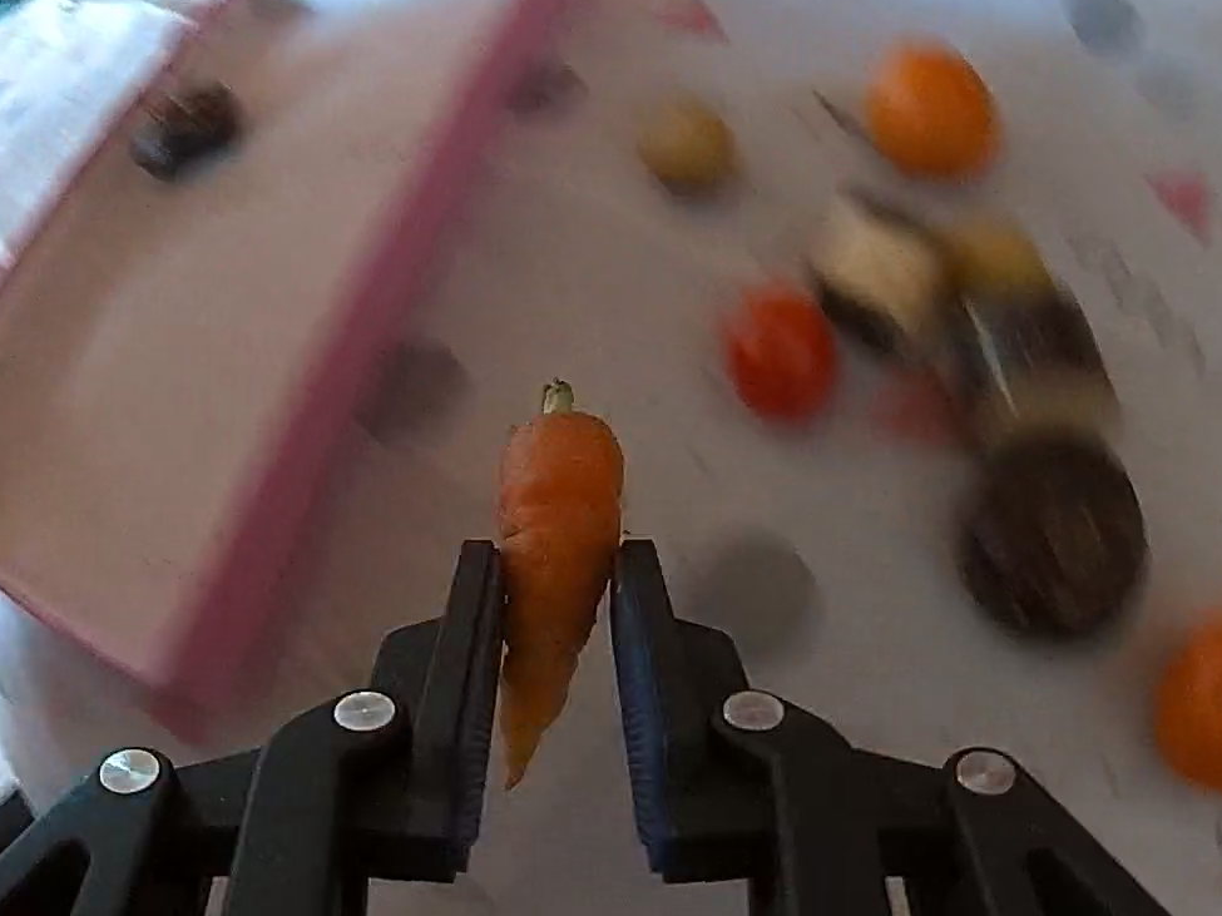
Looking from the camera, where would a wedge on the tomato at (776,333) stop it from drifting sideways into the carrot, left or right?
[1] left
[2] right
[1] left
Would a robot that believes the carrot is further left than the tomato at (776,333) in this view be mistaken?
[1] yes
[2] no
[2] no
